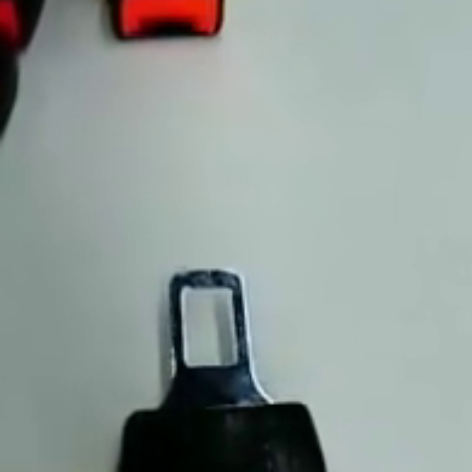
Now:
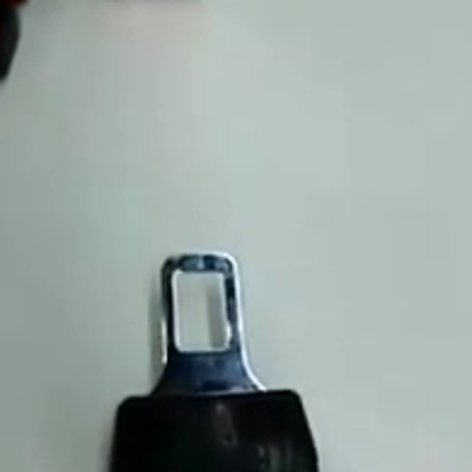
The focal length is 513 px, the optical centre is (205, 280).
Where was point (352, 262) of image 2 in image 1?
[367, 341]
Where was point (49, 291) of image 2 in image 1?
[46, 372]
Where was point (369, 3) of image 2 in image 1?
[390, 44]
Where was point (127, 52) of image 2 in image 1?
[133, 103]
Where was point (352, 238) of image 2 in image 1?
[368, 314]
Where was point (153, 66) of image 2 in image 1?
[161, 120]
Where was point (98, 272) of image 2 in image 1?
[97, 352]
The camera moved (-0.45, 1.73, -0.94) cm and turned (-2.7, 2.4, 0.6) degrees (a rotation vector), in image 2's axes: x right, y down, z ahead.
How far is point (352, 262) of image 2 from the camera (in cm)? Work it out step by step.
Same point in image 1: (367, 341)
Lens distortion: too large to triangulate
Depth ≈ 16.5 cm
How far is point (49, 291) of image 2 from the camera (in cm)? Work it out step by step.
Same point in image 1: (46, 372)
Lens distortion: too large to triangulate
Depth ≈ 15.2 cm
